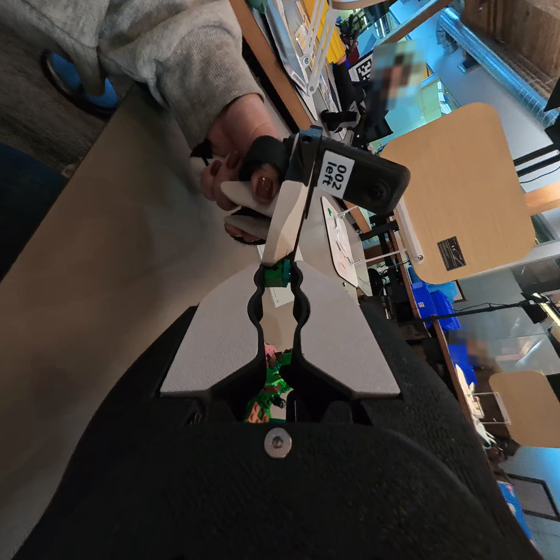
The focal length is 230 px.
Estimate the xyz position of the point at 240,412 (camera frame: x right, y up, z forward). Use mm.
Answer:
(-32, -107, 189)

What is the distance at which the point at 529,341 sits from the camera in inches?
113.28

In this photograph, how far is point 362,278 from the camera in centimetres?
73.7

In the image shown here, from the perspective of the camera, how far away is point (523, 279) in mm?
3299

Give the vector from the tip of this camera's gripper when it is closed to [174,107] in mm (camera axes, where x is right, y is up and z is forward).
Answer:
(-92, 144, 63)

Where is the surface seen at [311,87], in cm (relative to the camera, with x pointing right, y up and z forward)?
(7.3, 44.3, 54.0)

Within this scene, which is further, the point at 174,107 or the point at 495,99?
the point at 495,99

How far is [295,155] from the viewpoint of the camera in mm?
155

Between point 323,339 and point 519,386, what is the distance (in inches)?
71.31

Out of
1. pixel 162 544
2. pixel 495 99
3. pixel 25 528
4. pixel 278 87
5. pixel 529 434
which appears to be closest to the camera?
pixel 162 544

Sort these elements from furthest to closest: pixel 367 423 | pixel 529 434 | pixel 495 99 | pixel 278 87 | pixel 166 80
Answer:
1. pixel 495 99
2. pixel 529 434
3. pixel 278 87
4. pixel 166 80
5. pixel 367 423

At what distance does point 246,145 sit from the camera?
0.19 m

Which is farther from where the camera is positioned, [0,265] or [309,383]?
[0,265]

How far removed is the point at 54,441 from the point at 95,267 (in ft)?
0.30

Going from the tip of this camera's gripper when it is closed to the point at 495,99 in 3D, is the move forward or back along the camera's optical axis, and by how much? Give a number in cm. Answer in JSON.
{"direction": "forward", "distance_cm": 373.4}

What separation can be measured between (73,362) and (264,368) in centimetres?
11.5

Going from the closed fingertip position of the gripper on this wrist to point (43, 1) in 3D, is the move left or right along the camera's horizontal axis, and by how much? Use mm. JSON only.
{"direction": "left", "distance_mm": 156}

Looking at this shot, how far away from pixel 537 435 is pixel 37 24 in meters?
1.96

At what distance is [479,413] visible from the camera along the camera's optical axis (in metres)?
1.43

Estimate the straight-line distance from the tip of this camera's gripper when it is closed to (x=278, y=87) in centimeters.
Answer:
51.1

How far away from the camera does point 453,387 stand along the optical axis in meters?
1.46

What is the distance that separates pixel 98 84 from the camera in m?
0.21

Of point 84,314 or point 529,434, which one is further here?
point 529,434

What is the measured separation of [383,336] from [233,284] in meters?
0.07

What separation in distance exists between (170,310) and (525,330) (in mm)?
4231

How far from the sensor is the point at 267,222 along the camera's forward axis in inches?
7.08

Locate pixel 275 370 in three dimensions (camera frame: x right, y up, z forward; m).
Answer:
(-0.004, -0.083, 0.215)
